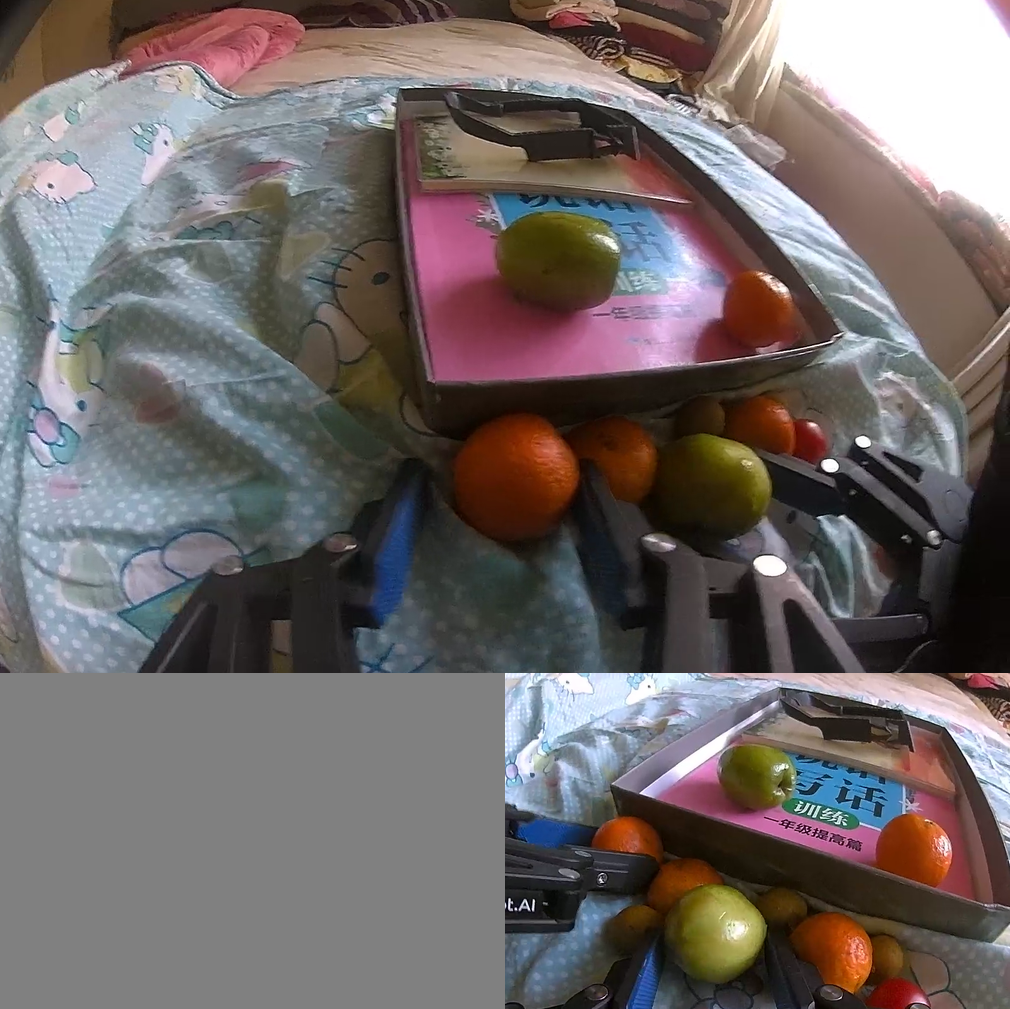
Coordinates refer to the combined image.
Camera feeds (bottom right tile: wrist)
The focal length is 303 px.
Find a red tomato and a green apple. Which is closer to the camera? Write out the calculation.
Red tomato: at (894, 995), depth ≈ 9.4 cm
Green apple: at (756, 777), depth ≈ 17.3 cm
Comparison: 9.4 < 17.3
Closer to the camera: red tomato
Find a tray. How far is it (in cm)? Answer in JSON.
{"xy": [772, 858], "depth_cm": 13.2}
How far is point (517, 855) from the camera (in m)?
0.086
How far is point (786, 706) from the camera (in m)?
0.265
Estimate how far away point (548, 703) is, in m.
0.301
